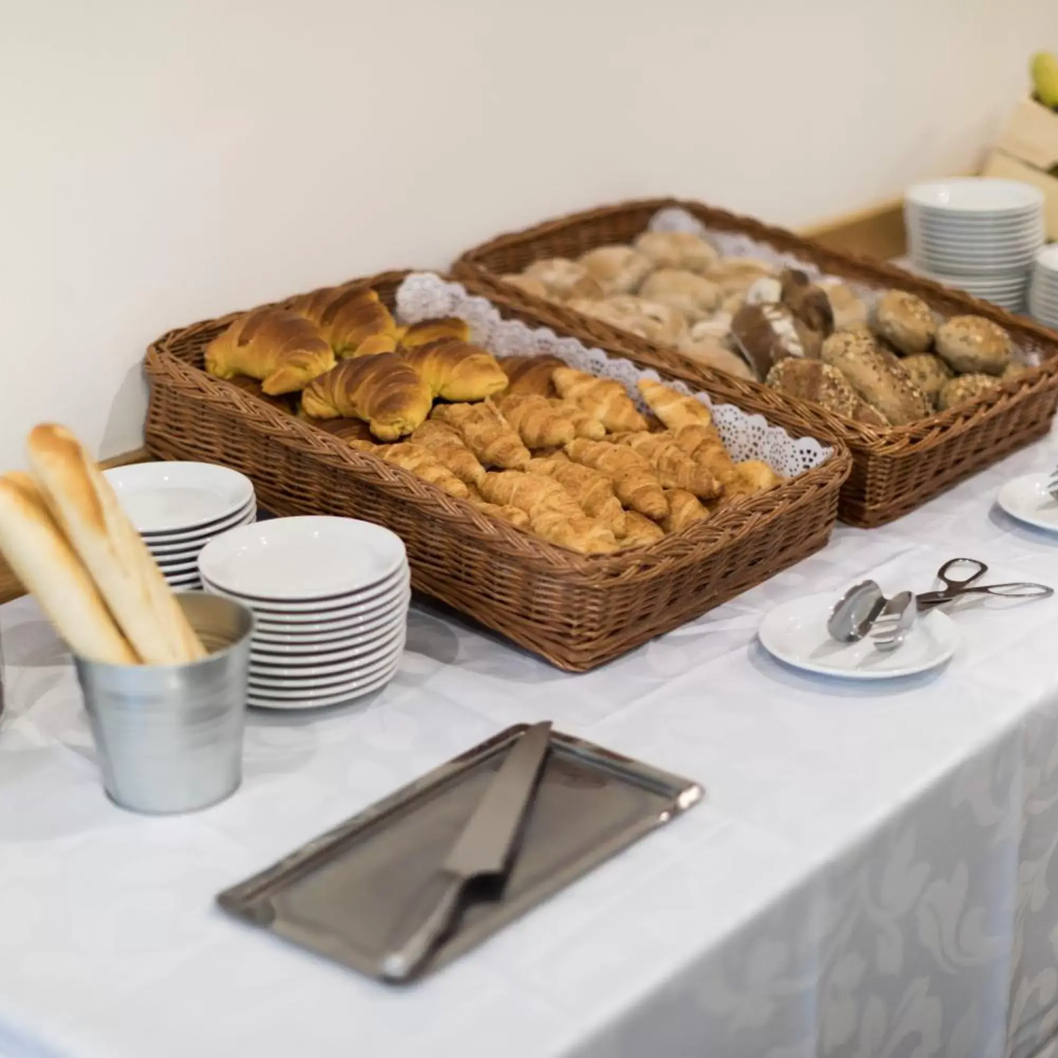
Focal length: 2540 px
Query: Is the stainless steel tray nearer to the camera than the point at (306, 200), or the other way round?
Result: The stainless steel tray
Query: Looking at this photo, is the point at (345, 144) or the brown wicker basket located at (480, 543) farther from where the picture was taken?
Result: The point at (345, 144)
Query: I need to know: is the point at (359, 127) over 4 m from the camera?
Result: No
Query: Where along the depth axis is the point at (639, 28), counting from the camera?
Result: 2.84 m
